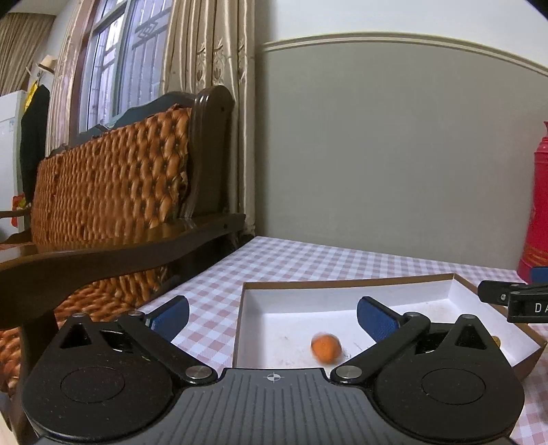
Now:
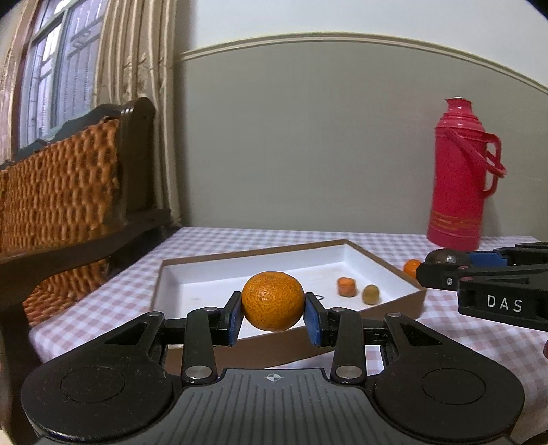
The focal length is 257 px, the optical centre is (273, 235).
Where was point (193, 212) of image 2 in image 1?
[270, 220]
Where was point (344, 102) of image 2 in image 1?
[446, 114]
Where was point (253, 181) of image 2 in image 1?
[343, 193]
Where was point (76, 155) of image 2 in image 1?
[139, 143]
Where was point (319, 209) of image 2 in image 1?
[413, 232]
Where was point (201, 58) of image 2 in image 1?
[288, 49]
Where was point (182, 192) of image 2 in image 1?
[259, 197]
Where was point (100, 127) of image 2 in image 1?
[168, 115]
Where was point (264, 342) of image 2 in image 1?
hidden
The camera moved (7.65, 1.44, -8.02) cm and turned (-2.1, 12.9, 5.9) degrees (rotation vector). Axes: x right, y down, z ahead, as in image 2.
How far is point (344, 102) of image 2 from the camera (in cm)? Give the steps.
Match in image 1: (446, 114)
Lens distortion: too large to triangulate
Depth by eye ≈ 59.3 cm
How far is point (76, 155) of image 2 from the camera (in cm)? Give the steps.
Match in image 1: (139, 143)
Lens distortion: too large to triangulate
Depth by eye ≈ 58.2 cm
